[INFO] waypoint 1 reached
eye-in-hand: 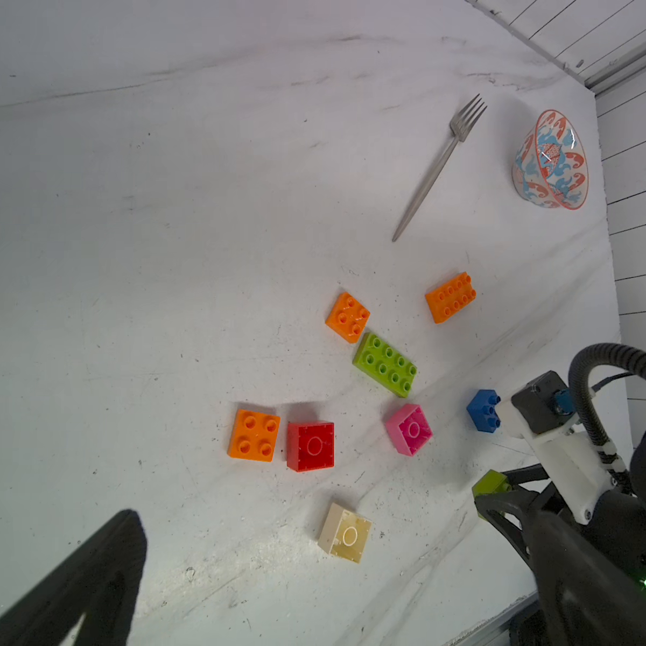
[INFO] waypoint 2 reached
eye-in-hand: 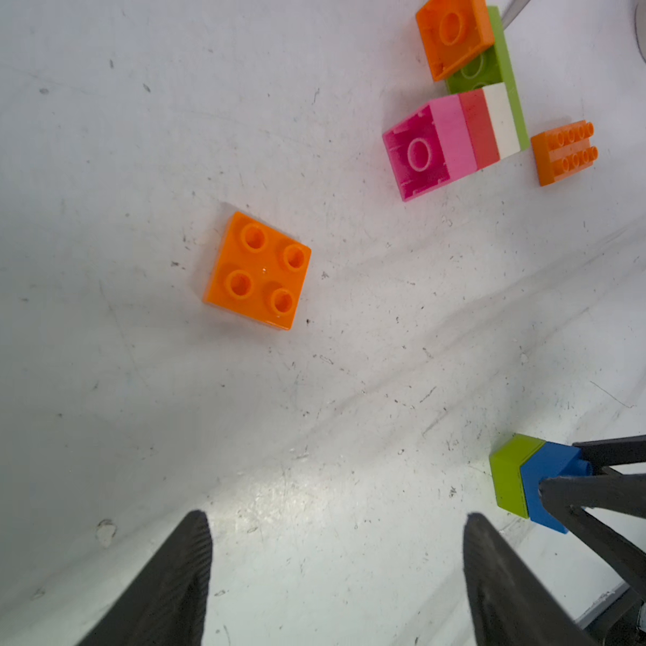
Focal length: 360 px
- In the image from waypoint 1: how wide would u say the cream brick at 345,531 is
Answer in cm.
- roughly 3.8 cm
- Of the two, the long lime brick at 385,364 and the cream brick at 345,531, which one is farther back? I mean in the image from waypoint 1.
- the long lime brick
